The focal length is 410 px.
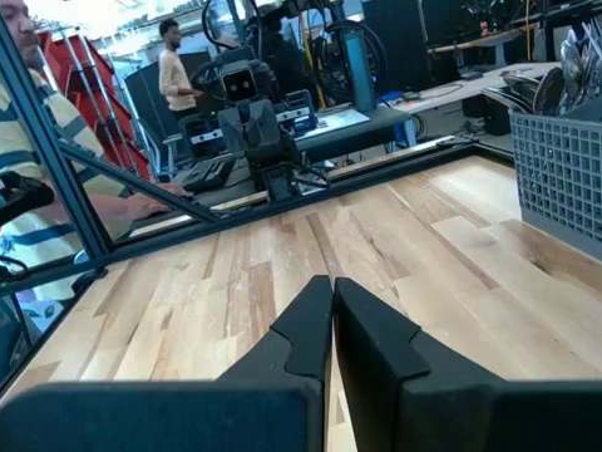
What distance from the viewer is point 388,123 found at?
3.393ft

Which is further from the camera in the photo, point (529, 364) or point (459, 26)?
point (459, 26)

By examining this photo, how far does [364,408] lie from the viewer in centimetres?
7.7

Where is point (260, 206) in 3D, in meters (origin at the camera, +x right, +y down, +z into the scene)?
(-0.075, -0.036, 0.754)

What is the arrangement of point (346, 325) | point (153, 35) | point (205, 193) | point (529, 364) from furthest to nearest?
point (153, 35) → point (205, 193) → point (529, 364) → point (346, 325)

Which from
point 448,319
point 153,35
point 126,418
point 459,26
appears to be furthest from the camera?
point 459,26

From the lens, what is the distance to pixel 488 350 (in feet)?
1.039

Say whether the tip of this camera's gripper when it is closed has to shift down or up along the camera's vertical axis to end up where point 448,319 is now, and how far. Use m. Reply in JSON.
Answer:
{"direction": "down", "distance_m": 0.064}

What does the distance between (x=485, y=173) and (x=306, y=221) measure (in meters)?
0.297

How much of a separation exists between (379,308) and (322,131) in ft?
3.332

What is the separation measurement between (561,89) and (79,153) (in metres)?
0.674

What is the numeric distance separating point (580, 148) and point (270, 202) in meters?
0.505

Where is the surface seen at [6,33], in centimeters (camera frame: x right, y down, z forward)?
(-43.2, -28.2, 59.2)

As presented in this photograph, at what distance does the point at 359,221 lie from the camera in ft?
2.020

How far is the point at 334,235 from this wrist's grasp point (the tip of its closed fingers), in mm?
489

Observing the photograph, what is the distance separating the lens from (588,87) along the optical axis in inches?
16.31

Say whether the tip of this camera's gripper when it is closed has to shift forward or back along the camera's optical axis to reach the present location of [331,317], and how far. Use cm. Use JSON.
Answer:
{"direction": "back", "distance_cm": 2.7}

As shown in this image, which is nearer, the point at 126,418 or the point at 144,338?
the point at 126,418

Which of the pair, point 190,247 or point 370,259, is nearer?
point 370,259

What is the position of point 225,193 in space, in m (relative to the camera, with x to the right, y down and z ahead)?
(-0.185, -0.078, 0.995)

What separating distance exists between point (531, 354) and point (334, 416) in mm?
154

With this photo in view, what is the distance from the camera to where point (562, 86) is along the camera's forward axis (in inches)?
16.94

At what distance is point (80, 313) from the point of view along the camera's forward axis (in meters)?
0.586

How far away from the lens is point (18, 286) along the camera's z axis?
0.666 metres

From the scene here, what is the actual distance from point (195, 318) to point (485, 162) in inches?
21.25

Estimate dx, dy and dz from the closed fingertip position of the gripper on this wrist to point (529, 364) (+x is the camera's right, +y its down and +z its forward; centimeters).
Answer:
(15.6, 8.2, 18.5)

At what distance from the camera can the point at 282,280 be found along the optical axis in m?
0.514
